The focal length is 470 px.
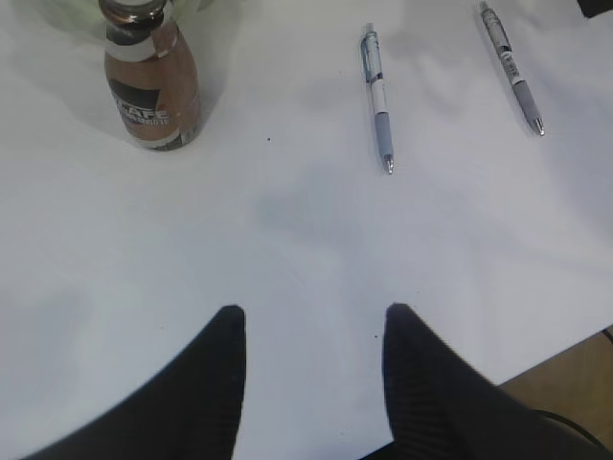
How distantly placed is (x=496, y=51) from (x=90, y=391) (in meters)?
0.45

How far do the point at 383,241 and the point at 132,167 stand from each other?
8.05 inches

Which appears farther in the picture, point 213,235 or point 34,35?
point 34,35

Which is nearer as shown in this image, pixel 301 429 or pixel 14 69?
pixel 301 429

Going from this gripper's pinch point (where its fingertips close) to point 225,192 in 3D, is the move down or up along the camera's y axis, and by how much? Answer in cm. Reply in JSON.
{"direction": "up", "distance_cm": 4.9}

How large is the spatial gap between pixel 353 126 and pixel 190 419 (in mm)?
359

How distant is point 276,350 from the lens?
0.34 meters

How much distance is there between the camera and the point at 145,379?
1.050ft

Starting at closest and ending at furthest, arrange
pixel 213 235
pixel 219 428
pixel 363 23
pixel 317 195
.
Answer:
pixel 219 428, pixel 213 235, pixel 317 195, pixel 363 23

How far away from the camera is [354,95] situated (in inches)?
16.48

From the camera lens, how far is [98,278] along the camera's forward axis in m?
0.33

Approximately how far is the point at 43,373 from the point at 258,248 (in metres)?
0.16

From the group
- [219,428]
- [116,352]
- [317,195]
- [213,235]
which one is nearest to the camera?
[219,428]

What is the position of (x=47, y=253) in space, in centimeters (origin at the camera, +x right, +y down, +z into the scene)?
(-18.2, 2.7, 33.4)

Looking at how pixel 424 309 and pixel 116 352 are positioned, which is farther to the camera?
pixel 424 309

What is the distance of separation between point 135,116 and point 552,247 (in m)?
0.35

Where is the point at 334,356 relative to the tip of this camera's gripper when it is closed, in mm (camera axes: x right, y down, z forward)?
(18, 72, 225)

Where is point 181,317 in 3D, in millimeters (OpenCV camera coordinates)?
(-89, 73, 336)

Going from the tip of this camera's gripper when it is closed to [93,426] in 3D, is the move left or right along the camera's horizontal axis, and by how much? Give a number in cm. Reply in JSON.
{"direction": "left", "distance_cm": 3.4}

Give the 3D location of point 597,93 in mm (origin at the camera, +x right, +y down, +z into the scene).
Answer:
(284, -119, 466)

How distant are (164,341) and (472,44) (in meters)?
0.39

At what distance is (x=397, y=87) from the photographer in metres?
0.43

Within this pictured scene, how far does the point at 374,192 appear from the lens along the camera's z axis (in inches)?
15.43

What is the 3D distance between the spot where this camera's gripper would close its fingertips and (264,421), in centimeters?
23.4

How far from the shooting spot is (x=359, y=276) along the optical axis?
0.37 metres

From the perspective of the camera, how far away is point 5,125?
0.36 metres

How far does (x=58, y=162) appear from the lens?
0.35 m
